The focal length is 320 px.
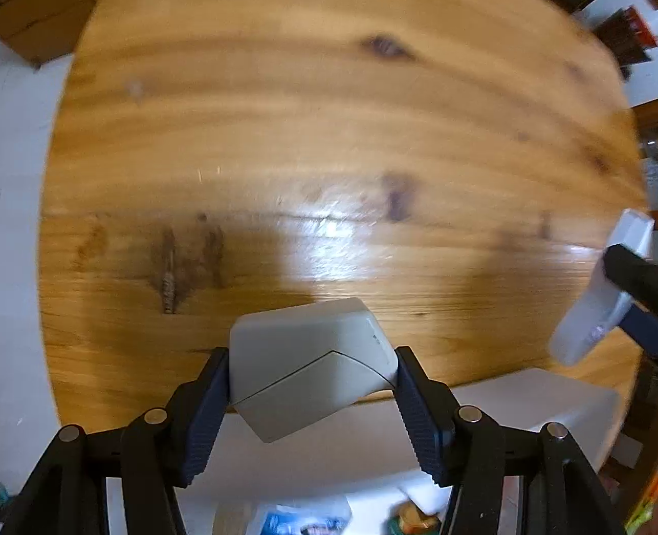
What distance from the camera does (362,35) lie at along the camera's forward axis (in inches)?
6.79

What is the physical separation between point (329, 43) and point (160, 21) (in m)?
0.121

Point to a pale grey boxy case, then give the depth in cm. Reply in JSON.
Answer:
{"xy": [304, 335], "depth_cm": 10.0}

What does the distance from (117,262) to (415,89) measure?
21.4 centimetres

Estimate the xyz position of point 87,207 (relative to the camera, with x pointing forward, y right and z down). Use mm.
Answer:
(143, -142, -37)

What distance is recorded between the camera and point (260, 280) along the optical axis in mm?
166

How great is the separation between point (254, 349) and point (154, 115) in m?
0.149

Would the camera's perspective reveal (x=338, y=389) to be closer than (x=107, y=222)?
Yes

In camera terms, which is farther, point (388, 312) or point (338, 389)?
point (388, 312)

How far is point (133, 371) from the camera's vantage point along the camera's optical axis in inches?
5.98

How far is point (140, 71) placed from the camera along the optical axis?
14.5cm

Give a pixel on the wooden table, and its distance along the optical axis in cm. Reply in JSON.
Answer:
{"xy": [309, 110], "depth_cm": 16.7}

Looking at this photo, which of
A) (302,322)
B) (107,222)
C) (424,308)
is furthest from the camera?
(424,308)

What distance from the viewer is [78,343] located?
0.472 ft

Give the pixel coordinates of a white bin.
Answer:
[540,401]

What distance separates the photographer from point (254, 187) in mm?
163

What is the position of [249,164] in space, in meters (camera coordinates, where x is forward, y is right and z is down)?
(0.162, -0.043, -0.057)

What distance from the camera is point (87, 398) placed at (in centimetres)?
14.5

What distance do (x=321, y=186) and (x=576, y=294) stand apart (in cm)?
24.1

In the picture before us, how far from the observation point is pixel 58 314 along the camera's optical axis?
0.140 m
